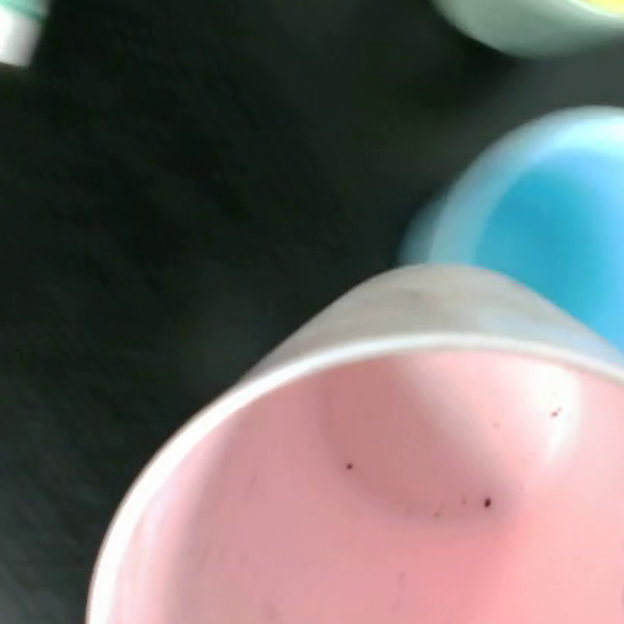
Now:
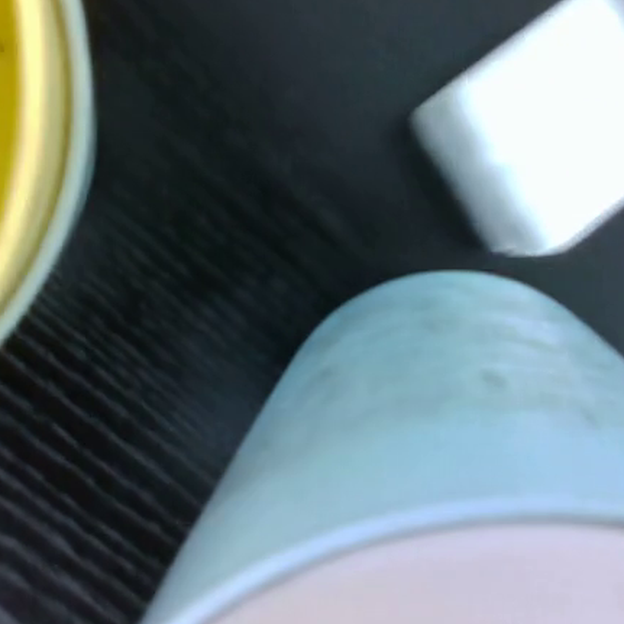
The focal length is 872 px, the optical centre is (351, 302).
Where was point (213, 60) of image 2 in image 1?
out of view
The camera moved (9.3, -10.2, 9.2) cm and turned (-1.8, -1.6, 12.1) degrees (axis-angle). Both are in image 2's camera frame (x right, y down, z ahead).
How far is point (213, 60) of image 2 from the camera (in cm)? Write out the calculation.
In image 1: out of view, so can't triangulate
Depth ~ 20.2 cm
